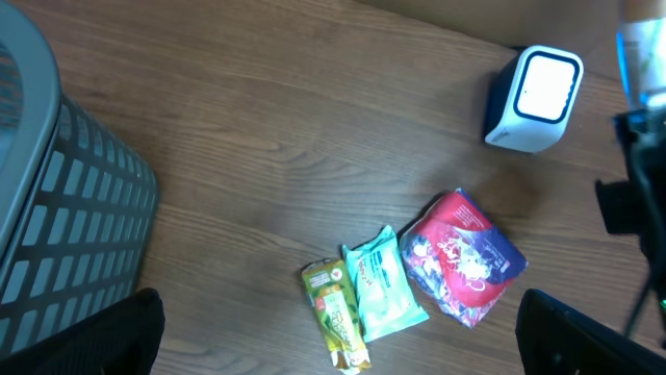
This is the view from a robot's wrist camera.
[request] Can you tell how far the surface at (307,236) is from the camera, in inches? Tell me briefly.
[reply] The depth of the surface at (307,236) is 18 in.
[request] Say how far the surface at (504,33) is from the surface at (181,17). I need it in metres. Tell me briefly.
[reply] The surface at (504,33) and the surface at (181,17) sit about 0.49 m from each other.
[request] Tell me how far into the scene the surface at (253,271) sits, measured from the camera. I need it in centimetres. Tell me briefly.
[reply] Seen from the camera, the surface at (253,271) lies at a depth of 45 cm.
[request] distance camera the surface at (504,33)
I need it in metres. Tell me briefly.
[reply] The surface at (504,33) sits 0.51 m from the camera.
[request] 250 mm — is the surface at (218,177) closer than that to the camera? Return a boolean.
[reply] False
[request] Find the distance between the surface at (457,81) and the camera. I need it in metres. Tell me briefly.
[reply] The surface at (457,81) is at a depth of 0.52 m.
